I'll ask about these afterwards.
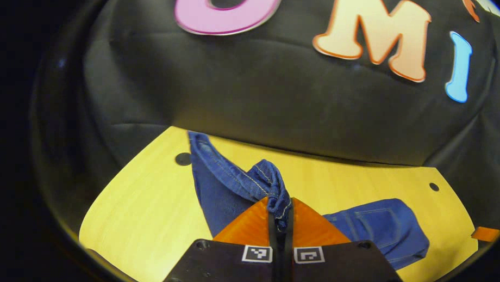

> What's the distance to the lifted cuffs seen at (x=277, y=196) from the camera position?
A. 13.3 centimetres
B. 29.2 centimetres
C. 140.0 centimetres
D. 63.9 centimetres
A. 13.3 centimetres
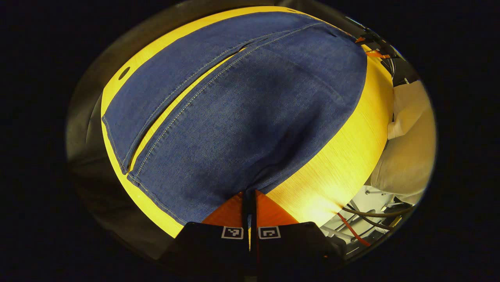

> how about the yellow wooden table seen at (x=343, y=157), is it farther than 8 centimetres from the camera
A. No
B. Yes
B. Yes
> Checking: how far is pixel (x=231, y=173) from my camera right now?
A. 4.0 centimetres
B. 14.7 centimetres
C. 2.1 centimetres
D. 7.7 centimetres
B. 14.7 centimetres
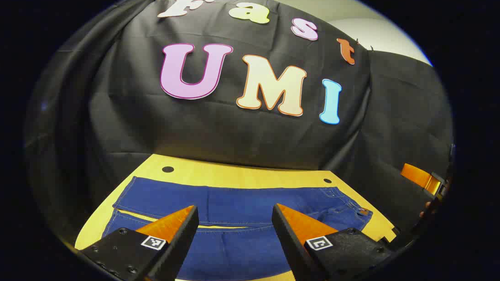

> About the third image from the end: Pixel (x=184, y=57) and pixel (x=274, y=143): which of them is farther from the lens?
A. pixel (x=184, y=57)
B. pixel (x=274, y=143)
B. pixel (x=274, y=143)
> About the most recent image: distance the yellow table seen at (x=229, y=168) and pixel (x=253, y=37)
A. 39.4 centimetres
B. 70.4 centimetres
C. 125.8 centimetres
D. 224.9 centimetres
B. 70.4 centimetres
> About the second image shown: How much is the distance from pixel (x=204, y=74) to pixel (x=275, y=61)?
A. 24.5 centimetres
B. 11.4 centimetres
B. 11.4 centimetres
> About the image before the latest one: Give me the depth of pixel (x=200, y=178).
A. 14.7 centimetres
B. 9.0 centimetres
A. 14.7 centimetres
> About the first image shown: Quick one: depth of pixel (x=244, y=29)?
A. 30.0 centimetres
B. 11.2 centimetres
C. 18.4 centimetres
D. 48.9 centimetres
A. 30.0 centimetres
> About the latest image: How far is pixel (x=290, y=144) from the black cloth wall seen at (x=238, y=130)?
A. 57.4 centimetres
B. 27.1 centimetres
B. 27.1 centimetres
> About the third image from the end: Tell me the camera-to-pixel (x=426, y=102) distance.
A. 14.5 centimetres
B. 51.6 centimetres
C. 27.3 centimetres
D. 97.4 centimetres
C. 27.3 centimetres
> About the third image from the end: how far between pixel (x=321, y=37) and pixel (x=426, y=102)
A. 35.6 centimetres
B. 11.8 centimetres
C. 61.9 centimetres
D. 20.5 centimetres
A. 35.6 centimetres
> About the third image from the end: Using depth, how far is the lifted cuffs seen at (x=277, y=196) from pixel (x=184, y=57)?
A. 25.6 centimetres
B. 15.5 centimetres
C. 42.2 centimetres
C. 42.2 centimetres
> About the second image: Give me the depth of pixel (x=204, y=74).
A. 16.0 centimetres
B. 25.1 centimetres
A. 16.0 centimetres
